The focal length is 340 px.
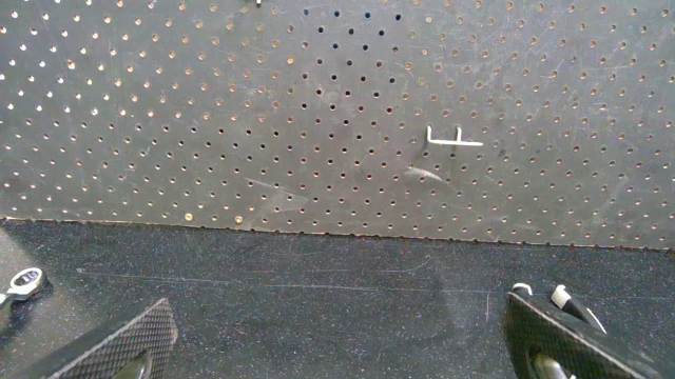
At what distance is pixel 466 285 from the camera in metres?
0.308

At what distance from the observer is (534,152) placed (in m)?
0.325

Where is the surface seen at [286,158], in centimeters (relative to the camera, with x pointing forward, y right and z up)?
(33.3, -4.2, 3.1)

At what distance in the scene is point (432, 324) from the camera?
0.892 feet

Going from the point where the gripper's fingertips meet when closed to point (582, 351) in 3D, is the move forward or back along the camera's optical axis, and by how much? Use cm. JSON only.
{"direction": "back", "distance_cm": 3.2}

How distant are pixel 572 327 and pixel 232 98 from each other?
301 millimetres

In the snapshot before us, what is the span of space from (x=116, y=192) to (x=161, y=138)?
0.263ft

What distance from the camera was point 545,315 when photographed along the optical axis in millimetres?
78

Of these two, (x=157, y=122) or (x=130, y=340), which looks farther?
(x=157, y=122)

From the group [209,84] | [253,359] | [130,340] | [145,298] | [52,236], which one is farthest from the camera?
[52,236]

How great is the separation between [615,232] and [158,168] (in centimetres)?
47.4

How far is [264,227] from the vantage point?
360 mm

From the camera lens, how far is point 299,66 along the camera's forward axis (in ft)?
0.990

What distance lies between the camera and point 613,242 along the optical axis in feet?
1.179

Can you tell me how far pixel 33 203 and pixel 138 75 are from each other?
0.188 metres

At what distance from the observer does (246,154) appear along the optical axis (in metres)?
0.331

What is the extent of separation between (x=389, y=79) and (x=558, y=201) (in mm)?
213

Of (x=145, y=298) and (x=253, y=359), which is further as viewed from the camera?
(x=145, y=298)

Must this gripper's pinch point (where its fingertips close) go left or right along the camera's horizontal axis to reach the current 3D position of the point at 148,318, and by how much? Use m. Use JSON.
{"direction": "left", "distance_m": 0.048}

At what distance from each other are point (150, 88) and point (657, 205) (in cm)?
50.8

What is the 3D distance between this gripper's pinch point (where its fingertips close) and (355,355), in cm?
17.3

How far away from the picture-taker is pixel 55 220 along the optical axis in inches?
14.22

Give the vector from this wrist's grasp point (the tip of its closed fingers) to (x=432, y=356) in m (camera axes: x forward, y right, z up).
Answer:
(0.152, 0.075, -0.086)

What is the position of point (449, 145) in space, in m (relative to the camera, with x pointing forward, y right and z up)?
(0.326, 0.114, 0.043)

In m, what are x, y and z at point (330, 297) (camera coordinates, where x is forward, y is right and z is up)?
(0.291, 0.001, -0.091)

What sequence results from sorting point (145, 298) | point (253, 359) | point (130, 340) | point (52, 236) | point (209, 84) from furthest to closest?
1. point (52, 236)
2. point (209, 84)
3. point (145, 298)
4. point (253, 359)
5. point (130, 340)

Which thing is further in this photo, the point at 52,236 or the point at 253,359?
the point at 52,236
